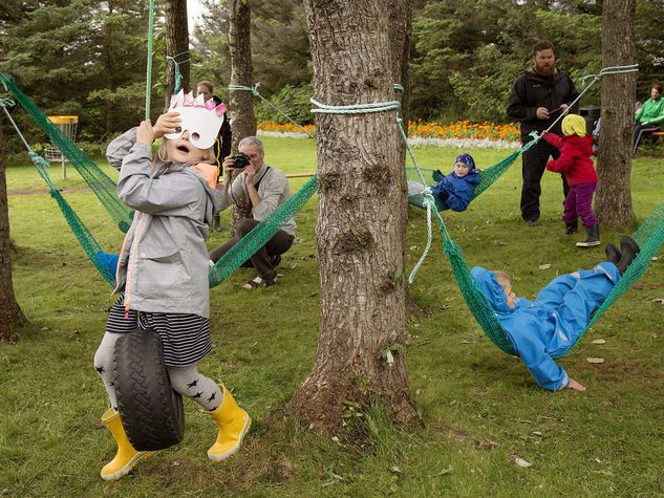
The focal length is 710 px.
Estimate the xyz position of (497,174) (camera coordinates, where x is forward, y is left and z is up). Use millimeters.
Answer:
(5146, -1210, 544)

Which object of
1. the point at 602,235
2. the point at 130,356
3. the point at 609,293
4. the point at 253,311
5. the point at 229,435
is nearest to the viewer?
the point at 130,356

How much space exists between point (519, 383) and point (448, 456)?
0.88 m

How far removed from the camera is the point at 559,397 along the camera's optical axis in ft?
10.2

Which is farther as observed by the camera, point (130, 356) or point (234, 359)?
point (234, 359)

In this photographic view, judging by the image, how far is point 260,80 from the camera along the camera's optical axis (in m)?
23.3

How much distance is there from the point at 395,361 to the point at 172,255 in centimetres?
92

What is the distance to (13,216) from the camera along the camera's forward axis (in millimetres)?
9033

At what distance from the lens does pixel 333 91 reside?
8.30 ft

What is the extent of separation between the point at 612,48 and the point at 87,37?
14497 millimetres

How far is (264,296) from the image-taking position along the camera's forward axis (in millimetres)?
4959

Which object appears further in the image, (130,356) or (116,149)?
(116,149)

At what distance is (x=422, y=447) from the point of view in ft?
8.58

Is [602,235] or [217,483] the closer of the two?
[217,483]

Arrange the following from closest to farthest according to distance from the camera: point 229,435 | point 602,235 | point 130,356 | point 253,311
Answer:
point 130,356
point 229,435
point 253,311
point 602,235

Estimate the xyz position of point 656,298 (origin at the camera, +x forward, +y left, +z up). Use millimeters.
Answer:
(4437, -2046, -311)

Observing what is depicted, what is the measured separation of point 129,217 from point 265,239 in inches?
37.0

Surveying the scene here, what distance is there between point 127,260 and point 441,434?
135cm

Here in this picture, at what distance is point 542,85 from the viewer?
6.11 m

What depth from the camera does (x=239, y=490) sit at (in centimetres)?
244

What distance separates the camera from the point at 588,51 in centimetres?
1298

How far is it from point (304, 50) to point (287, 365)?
2006cm

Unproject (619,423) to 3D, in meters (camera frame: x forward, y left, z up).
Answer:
(2.84, -1.16, -0.70)
